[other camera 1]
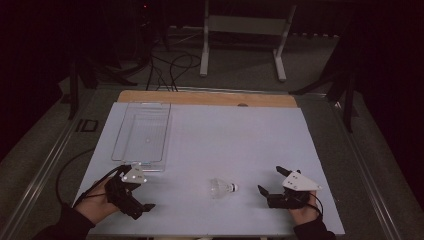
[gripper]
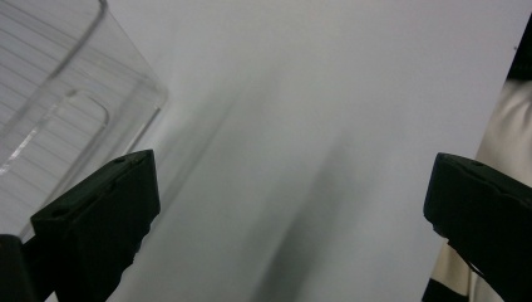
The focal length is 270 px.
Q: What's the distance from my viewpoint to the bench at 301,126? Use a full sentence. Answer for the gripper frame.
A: Along the camera's viewing axis, the bench at 301,126 is 18 cm out.
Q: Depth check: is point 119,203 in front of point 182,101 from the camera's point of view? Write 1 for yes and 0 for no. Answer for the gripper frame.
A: 1
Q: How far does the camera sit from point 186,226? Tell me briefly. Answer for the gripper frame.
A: The range from the camera to point 186,226 is 16 cm.
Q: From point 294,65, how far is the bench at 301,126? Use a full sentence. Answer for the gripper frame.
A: The real-world distance between point 294,65 and the bench at 301,126 is approximately 4 cm.
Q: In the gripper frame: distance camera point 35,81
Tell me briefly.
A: Looking through the camera, point 35,81 is about 18 cm away.
